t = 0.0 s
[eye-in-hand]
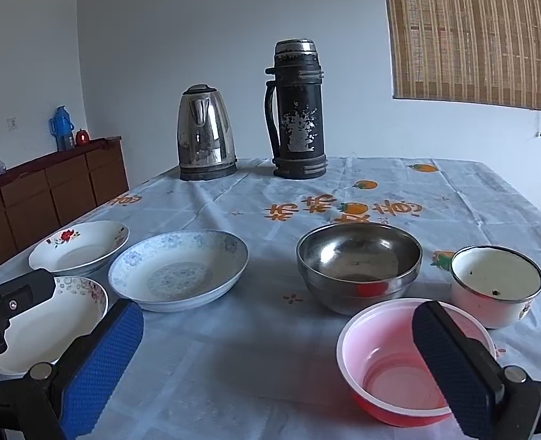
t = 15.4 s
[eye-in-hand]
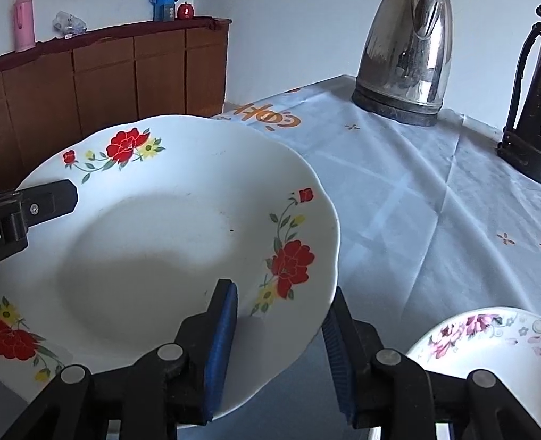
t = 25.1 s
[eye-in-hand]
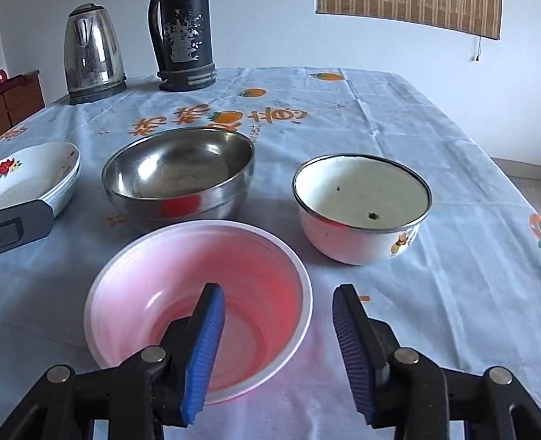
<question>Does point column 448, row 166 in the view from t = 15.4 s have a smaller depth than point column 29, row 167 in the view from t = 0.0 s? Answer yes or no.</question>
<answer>Yes</answer>
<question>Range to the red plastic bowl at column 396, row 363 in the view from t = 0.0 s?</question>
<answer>~0.8 ft</answer>
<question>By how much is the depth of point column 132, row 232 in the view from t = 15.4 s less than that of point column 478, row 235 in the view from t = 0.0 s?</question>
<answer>0.9 ft</answer>
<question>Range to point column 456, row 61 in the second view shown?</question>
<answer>~4.4 ft</answer>
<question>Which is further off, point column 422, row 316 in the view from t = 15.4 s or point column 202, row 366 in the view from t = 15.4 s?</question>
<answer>Point column 422, row 316 in the view from t = 15.4 s</answer>
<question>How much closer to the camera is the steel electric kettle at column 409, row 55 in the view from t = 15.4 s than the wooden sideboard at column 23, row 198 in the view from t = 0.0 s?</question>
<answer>4.1 ft</answer>
